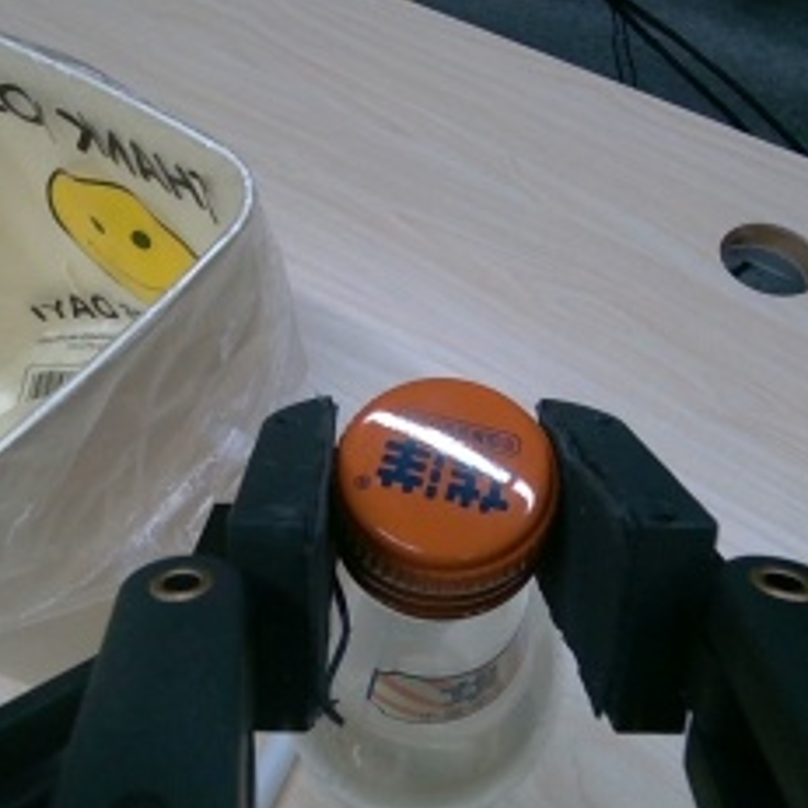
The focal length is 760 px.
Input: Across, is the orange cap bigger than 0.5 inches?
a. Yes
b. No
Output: a
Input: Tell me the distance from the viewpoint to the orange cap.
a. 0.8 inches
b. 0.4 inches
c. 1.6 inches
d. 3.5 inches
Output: d
